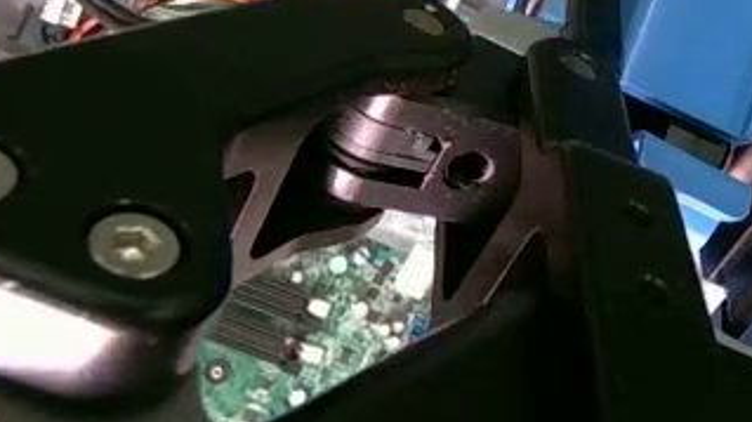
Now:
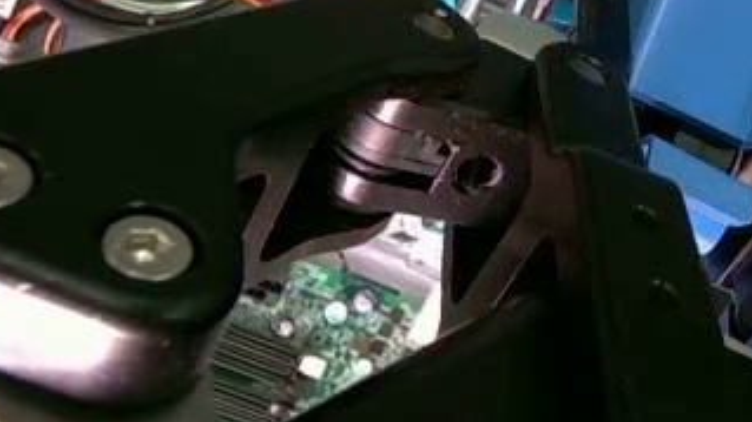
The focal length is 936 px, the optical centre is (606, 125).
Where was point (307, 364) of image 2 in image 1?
[315, 306]
